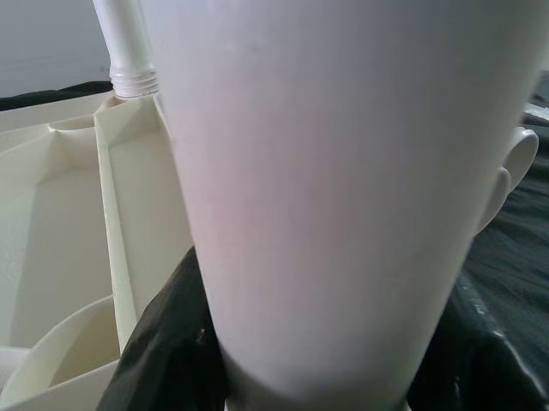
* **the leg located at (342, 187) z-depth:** 4.6 cm.
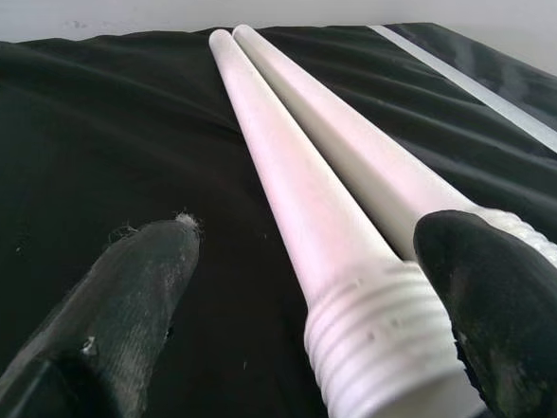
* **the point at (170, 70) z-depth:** 32.1 cm.
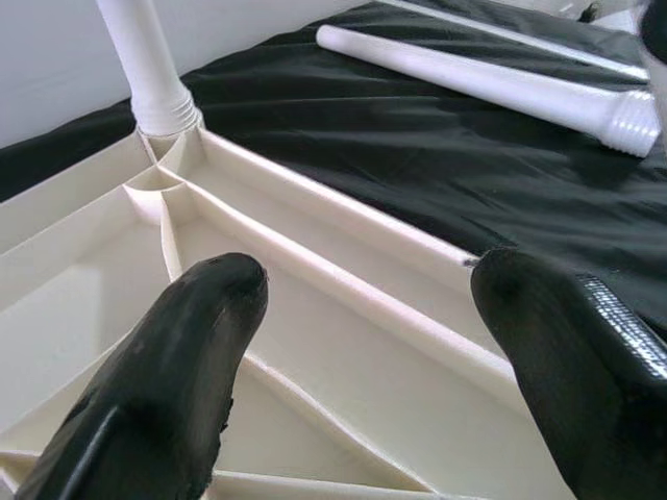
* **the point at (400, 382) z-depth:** 20.4 cm.
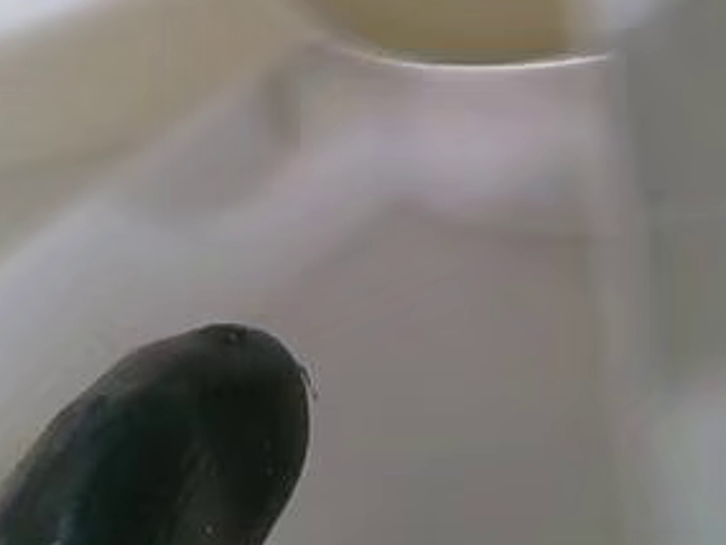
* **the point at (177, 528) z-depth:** 7.2 cm.
